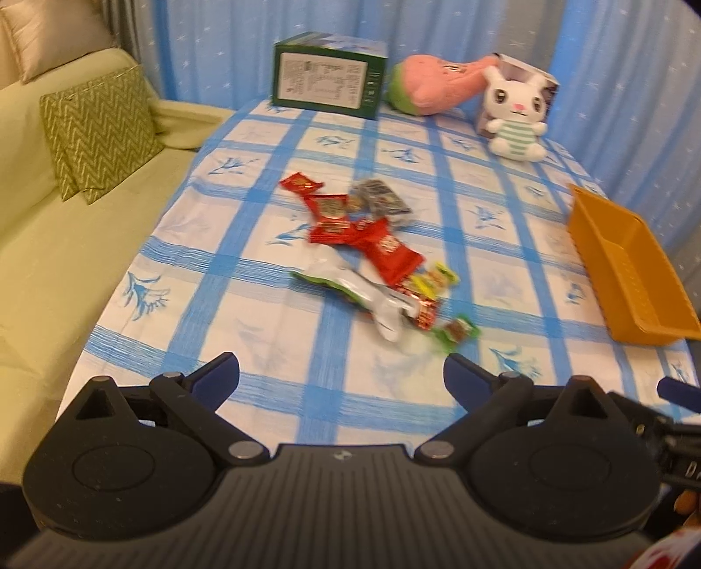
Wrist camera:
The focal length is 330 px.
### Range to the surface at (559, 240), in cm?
41.8 centimeters

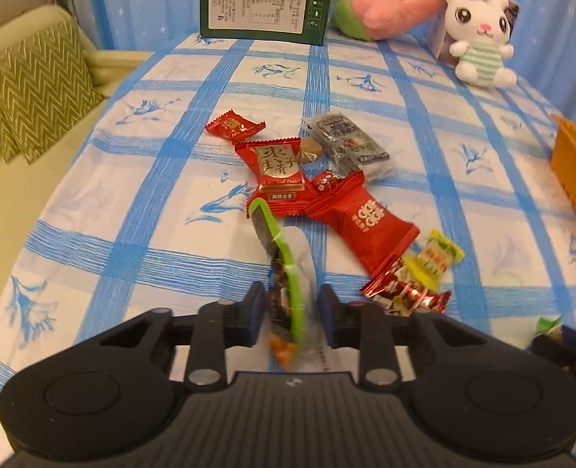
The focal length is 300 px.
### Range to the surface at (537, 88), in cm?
56.3 centimeters

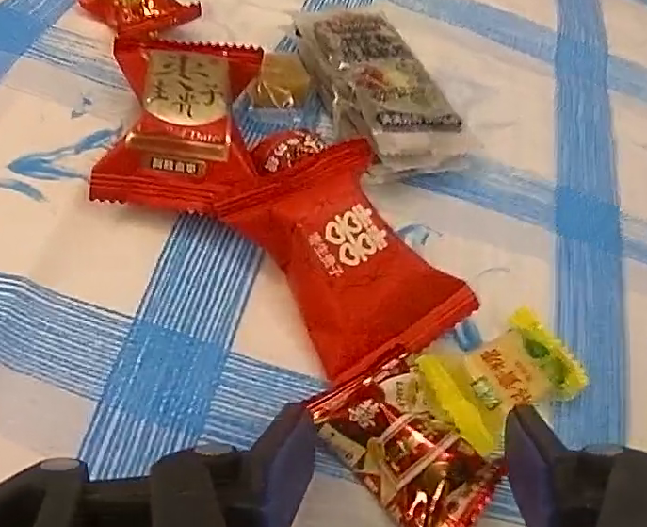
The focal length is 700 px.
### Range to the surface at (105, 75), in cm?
24.7 centimeters

